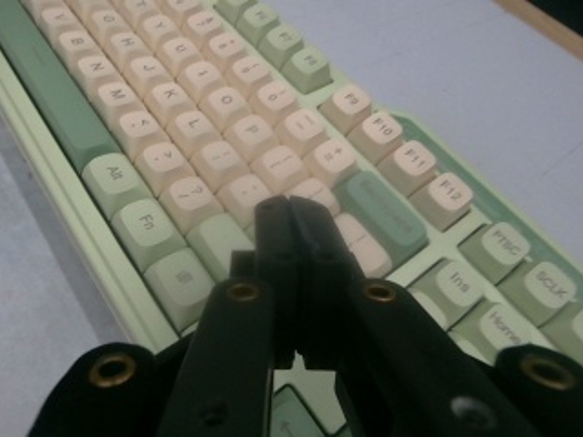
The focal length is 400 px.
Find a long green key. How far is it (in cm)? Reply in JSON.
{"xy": [379, 217], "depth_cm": 14.3}
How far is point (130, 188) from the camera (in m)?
0.14
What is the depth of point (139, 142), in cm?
14.9
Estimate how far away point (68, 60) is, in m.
0.17
